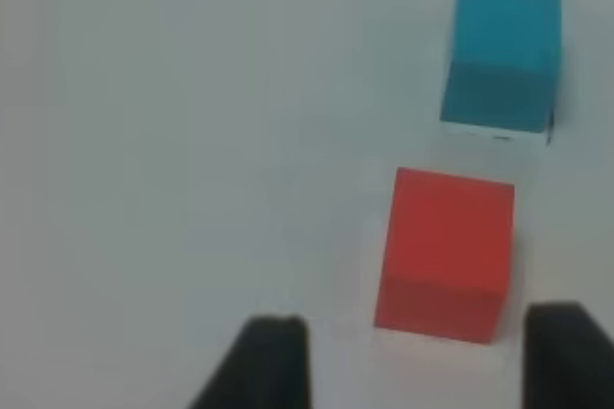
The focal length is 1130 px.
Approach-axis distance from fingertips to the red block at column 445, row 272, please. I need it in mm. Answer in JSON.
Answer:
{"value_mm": 195}
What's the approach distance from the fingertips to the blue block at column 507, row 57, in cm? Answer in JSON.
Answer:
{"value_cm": 27.4}
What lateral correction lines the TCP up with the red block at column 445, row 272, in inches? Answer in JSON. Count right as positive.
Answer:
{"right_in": 0.9}
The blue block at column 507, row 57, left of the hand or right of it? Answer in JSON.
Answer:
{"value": "right"}
